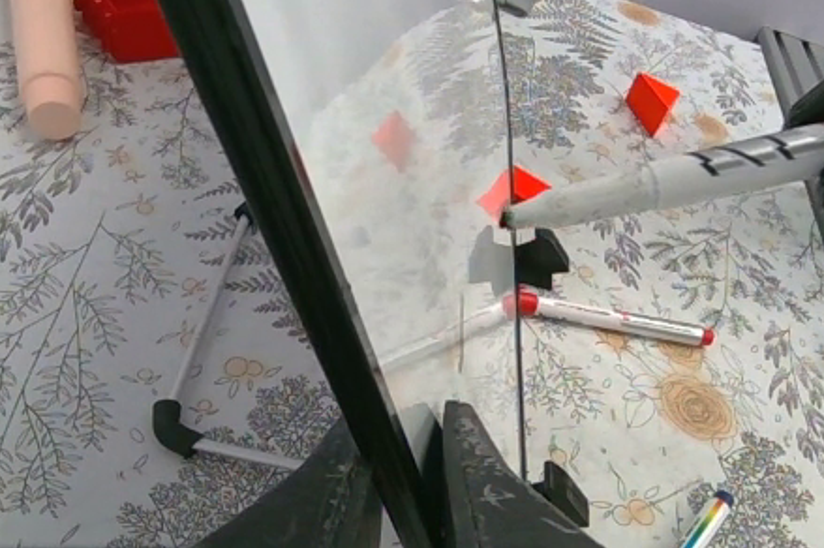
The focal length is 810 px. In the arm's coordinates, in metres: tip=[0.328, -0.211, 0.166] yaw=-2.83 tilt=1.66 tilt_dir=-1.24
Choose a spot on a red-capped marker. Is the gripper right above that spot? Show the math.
Red-capped marker: at (607, 318)
Spot straight below the gripper: (408, 421)
Offset right in the picture ≈ 0.136 m
Offset up in the picture ≈ 0.206 m
Picture right, in the arm's axes = (cos(yaw), sin(yaw)) = (cos(-2.83), sin(-2.83)) = (-0.952, -0.307)
Picture up, in the arm's axes = (-sin(yaw), cos(yaw)) = (0.307, -0.952)
Move = offset right · picture right + offset up · picture up = 0.136 · (-0.952, -0.307) + 0.206 · (0.307, -0.952) = (-0.066, -0.238) m
Goal = tip + move = (0.328, -0.211) + (-0.066, -0.238) = (0.262, -0.449) m
Distance to move = √((-0.066)² + (-0.238)²) = 0.247 m
Lined up (within 0.02 m)? 0.247 ≥ 0.02, so no
